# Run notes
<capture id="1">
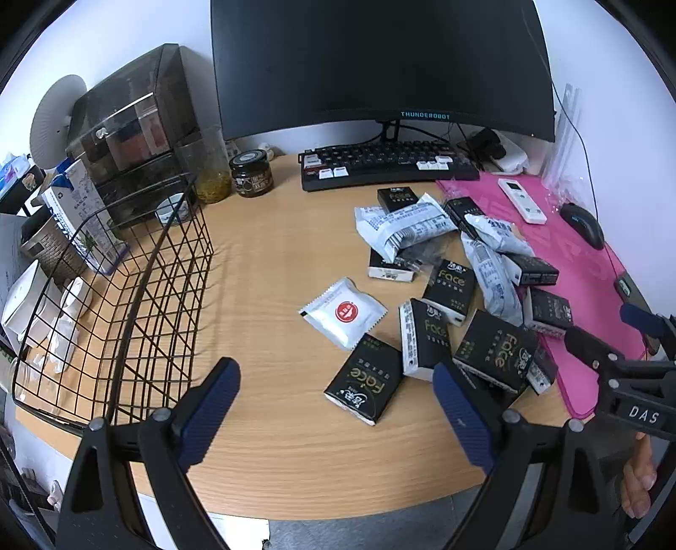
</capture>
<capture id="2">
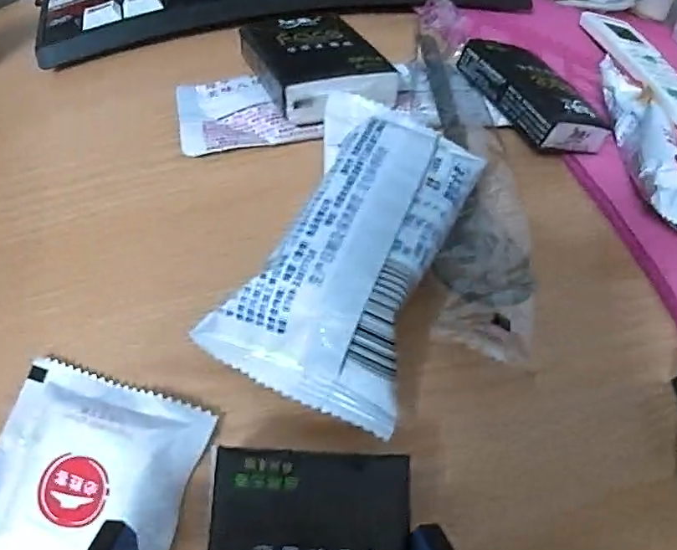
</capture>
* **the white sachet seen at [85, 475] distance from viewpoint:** 120 millimeters
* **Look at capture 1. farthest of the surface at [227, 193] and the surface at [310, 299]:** the surface at [227, 193]
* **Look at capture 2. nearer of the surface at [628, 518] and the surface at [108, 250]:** the surface at [628, 518]
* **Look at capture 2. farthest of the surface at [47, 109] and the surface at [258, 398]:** the surface at [47, 109]
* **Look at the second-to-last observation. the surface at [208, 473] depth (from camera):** 162 millimeters
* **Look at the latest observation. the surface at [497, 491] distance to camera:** 133 millimeters
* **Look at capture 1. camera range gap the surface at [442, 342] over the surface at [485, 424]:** 133 millimeters
